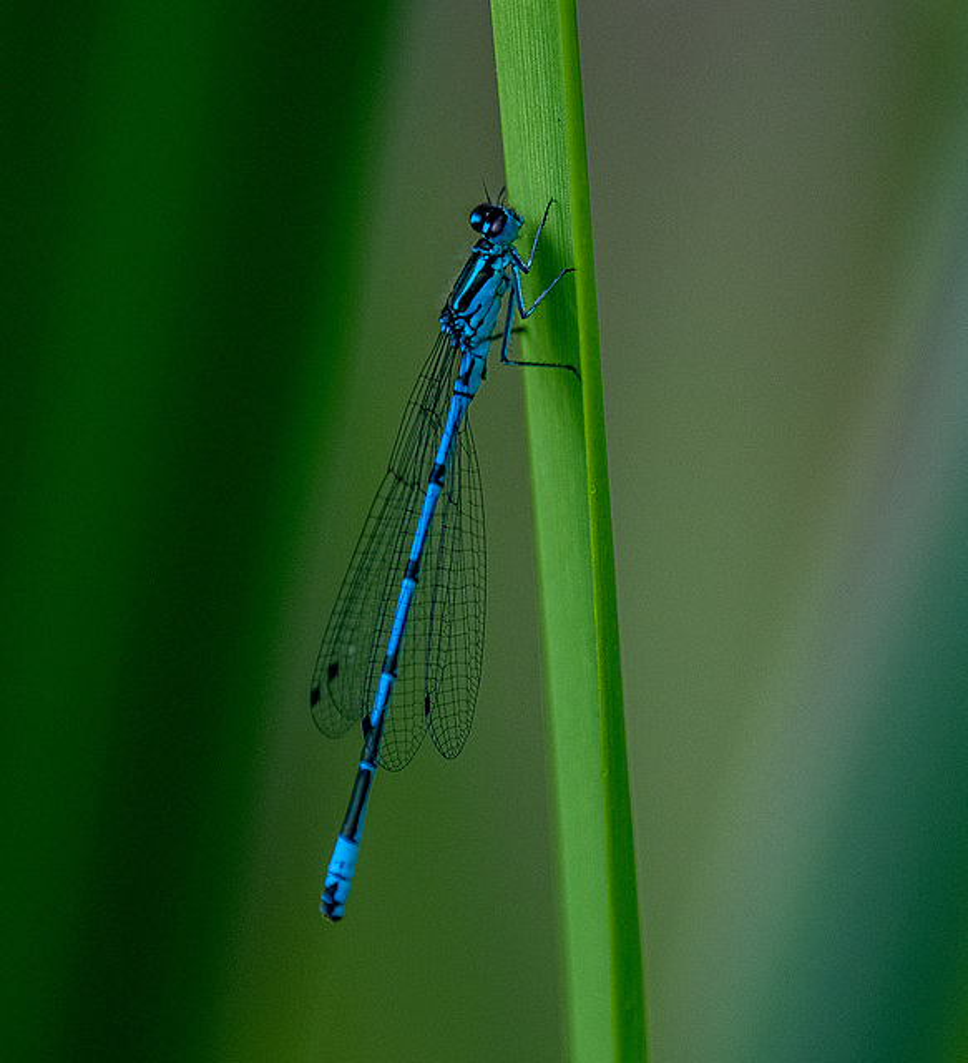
How far off is the damselfly from whoever took this picture? Answer: About 6.2 centimeters.
length the damselfly please Answer: About 3.4 centimeters.
